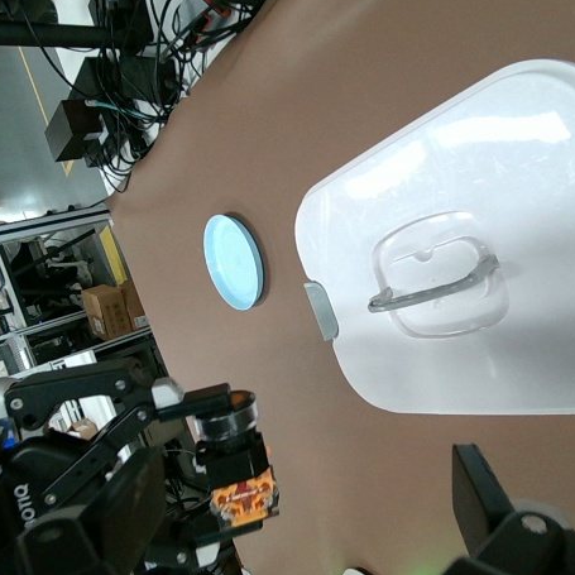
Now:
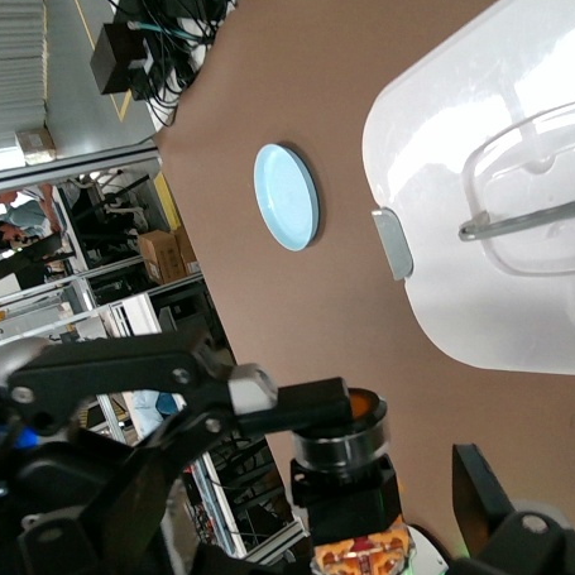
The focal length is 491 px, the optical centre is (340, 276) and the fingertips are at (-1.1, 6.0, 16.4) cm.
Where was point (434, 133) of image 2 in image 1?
[349, 226]
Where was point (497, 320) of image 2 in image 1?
[403, 372]
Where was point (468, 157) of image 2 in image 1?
[375, 245]
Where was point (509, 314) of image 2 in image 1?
[412, 367]
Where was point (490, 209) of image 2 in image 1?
[393, 286]
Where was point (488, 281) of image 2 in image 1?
[395, 341]
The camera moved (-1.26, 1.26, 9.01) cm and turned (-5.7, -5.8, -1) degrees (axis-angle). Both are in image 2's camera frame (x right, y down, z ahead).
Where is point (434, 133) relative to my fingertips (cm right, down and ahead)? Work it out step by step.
Match in image 1: (349, 226)
Lens distortion: small
Without the rotation = (349, 226) rotated by (5.7, 5.8, 1) degrees = (401, 176)
Parallax in y = 176 - 133 = 43 px
Pixels from centre = 176 - 276 = -100 px
Depth = (focal length * move down - pixels from centre * move ahead) / parallax = (491 * 1.26 - (-100) * 9.01) / 43 = (618.66 - (-901)) / 43 = 1519.66 / 43 = 35.3 cm
Right of the camera = (x - centre x) * depth / focal length = (434 - 340) * 35.3 / 491 = 6.8 cm
Down from the camera = (y - centre y) * depth / focal length = (133 - 276) * 35.3 / 491 = -10.3 cm
Offset = (right, down, depth) - fingertips = (6.8, -10.3, 35.3) - (-1.1, 6.0, 16.4) = (7.9, -16.3, 18.9) cm
Between the fingers? no
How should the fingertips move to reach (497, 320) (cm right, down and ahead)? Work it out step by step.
Match in image 1: (403, 372)
Lens distortion: small
Without the rotation = (403, 372) rotated by (5.7, 5.8, 1) degrees = (452, 325)
Parallax in x = 452 - 497 = -45 px
Pixels from centre = 452 - 340 = 112 px
Depth = (focal length * move right - pixels from centre * move ahead) / parallax = (491 * (-1.26) - 112 * 9.01) / (-45) = (-618.66 - 1009.12) / (-45) = -1627.78 / (-45) = 36.2 cm
Right of the camera = (x - centre x) * depth / focal length = (497 - 340) * 36.2 / 491 = 11.6 cm
Down from the camera = (y - centre y) * depth / focal length = (320 - 276) * 36.2 / 491 = 3.2 cm
Offset = (right, down, depth) - fingertips = (11.6, 3.2, 36.2) - (-1.1, 6.0, 16.4) = (12.7, -2.8, 19.8) cm
Between the fingers? no
